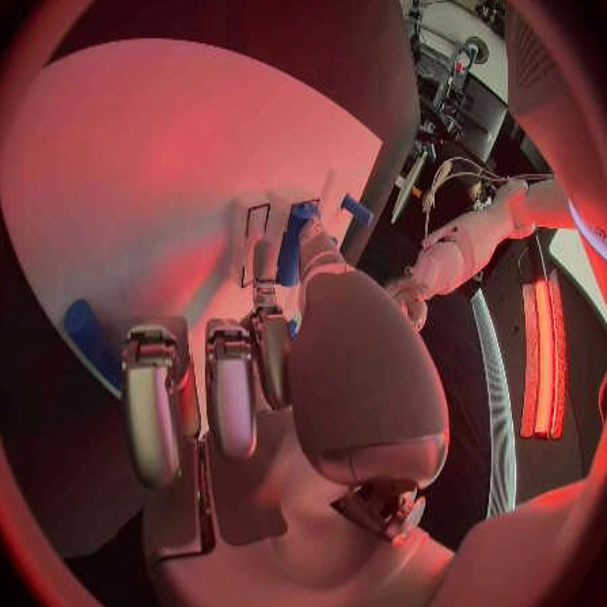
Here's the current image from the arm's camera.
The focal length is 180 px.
closer to camera (point [349, 121] vs point [291, 103]) = Point [291, 103]
closer to camera (point [177, 189] vs point [196, 344]) = Point [177, 189]
closer to camera (point [232, 279] vs point [144, 223]) = Point [144, 223]
